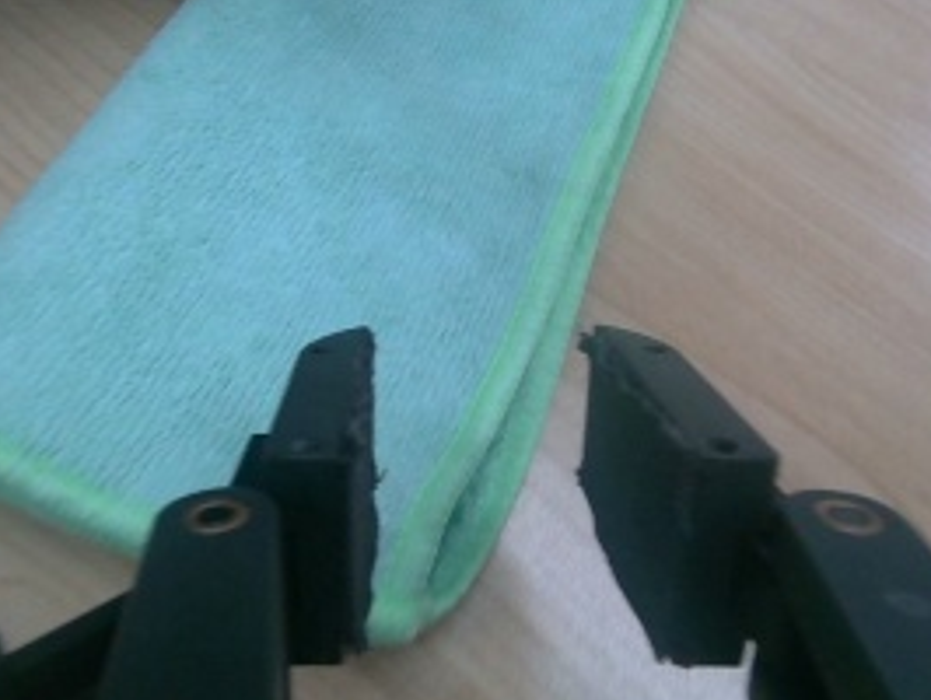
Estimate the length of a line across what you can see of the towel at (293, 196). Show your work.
Physical size ≈ 12.9 cm
Opposite edges: (92, 122), (578, 301)
Apparent size = √((578 - 92)² + (301 - 122)²) = 518 px
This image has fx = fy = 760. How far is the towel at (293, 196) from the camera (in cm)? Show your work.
Distance from the camera = focal length × physical size / apparent size = 760 × 12.9 / 518 = 18.9 cm
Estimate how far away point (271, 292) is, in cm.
17.5
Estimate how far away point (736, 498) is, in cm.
7.4
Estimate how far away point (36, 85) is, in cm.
20.6
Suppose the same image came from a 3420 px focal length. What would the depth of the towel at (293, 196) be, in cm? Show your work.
Distance from the camera = focal length × physical size / apparent size = 3420 × 12.9 / 518 = 85.2 cm
